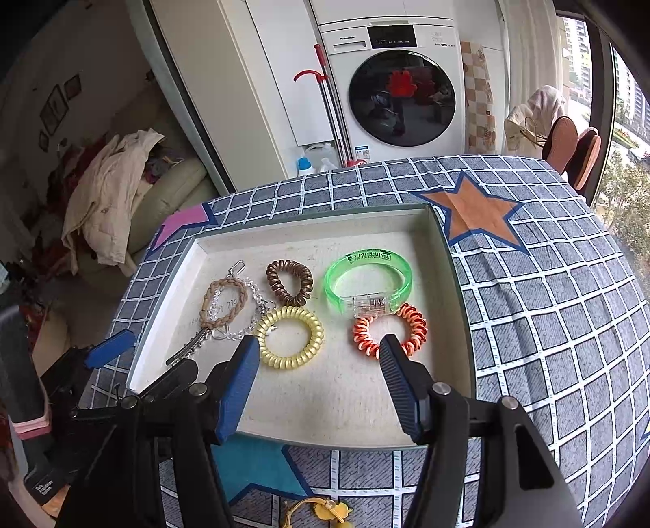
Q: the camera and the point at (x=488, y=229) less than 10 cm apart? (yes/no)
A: no
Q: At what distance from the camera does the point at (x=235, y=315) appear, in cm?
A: roughly 24 cm
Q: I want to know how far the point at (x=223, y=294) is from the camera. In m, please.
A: roughly 0.26 m
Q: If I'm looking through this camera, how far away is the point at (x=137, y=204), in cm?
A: roughly 80 cm
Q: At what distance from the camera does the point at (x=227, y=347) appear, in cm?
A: roughly 22 cm
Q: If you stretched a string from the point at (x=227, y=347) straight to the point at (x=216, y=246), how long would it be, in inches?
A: roughly 6 in
